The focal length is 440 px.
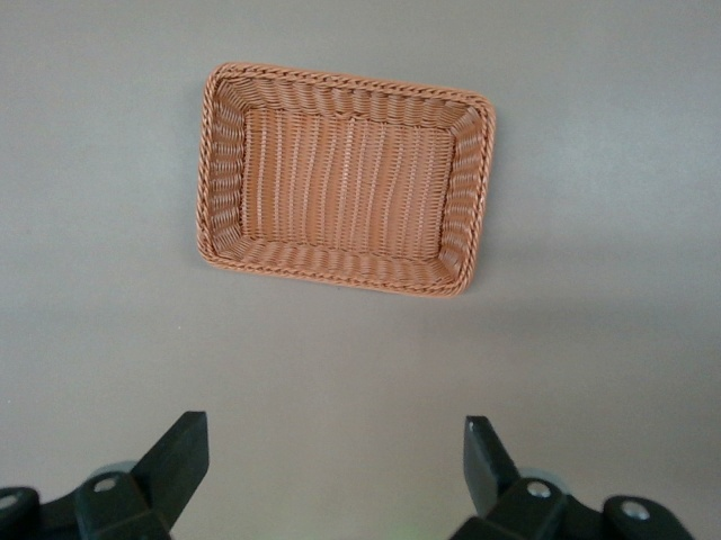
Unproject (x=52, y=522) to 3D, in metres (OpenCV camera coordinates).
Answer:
(-0.071, 0.056, 0.098)

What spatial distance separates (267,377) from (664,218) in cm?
58.9

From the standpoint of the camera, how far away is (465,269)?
21.00 inches

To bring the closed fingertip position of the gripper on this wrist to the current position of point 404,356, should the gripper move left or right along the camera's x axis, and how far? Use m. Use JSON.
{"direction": "right", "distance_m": 0.069}

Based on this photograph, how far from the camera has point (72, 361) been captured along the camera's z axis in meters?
0.64

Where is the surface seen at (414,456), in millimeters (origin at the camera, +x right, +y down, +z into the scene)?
(75, 271, 649)

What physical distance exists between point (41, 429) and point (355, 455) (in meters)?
0.48

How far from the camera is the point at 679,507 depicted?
65.1 cm

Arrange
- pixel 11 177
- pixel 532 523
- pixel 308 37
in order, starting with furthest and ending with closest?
pixel 11 177, pixel 308 37, pixel 532 523

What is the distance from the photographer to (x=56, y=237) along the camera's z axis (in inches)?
23.92

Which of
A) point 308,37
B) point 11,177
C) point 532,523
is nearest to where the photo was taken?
point 532,523

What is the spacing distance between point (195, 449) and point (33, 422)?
0.70 metres

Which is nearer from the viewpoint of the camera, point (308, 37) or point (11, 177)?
point (308, 37)

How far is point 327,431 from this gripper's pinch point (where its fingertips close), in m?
0.51

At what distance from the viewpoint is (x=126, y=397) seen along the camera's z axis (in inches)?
25.47

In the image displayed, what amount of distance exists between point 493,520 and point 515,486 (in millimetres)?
24

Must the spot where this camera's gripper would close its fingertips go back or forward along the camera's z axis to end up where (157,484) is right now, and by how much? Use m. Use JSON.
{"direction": "back", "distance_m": 0.049}

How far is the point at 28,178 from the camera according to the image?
59.4 cm

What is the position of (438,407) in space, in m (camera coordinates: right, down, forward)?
(0.109, 0.194, 0.635)

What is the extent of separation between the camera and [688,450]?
635 mm

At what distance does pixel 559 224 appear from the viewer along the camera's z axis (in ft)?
1.92

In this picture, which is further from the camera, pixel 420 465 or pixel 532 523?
pixel 420 465

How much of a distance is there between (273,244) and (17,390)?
1.494ft

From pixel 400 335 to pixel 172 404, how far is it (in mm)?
354

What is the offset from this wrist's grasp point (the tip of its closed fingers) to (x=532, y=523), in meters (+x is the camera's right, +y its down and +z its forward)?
(0.046, -0.010, -0.073)

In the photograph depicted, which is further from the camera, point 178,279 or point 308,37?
point 178,279

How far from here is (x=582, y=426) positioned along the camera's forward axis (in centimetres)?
63.4
